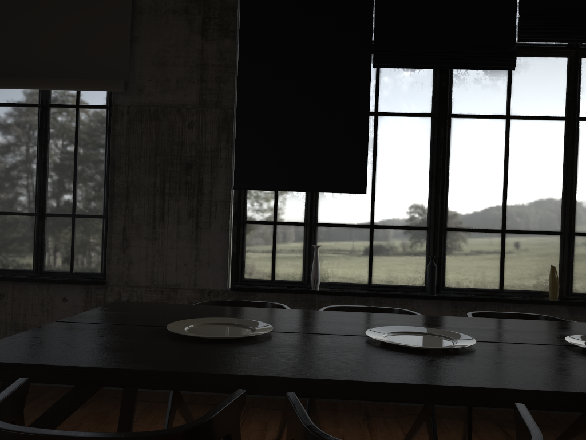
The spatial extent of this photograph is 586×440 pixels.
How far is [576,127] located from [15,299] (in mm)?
5382

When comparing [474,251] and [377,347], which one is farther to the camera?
[474,251]

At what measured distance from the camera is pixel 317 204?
15.4 ft

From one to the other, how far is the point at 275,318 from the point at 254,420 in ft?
4.76

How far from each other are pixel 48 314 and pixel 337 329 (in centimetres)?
323

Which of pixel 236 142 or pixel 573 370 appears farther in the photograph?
pixel 236 142

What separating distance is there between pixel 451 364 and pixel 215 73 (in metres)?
3.54

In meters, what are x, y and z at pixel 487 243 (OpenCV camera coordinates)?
(1.77, 0.06, 4.62)

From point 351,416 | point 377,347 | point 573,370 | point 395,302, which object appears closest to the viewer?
point 573,370

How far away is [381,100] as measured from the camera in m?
4.67

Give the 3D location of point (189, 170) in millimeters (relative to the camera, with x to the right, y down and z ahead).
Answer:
(-954, -605, 4658)

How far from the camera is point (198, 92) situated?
15.3 feet

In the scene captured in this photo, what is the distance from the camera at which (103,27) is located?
15.3ft

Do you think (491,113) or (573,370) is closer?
(573,370)

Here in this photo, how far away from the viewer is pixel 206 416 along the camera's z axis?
1.42m

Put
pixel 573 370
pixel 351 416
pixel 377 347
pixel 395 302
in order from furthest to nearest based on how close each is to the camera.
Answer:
pixel 395 302 → pixel 351 416 → pixel 377 347 → pixel 573 370

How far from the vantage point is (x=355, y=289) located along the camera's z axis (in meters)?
4.65

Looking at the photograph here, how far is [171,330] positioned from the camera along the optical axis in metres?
2.42

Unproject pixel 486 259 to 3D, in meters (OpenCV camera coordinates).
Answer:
(1.76, 0.21, 4.62)

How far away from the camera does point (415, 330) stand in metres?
2.69

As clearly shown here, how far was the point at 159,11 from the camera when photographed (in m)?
4.66

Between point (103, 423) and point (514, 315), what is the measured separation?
3185 millimetres

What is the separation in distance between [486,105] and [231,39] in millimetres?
2402
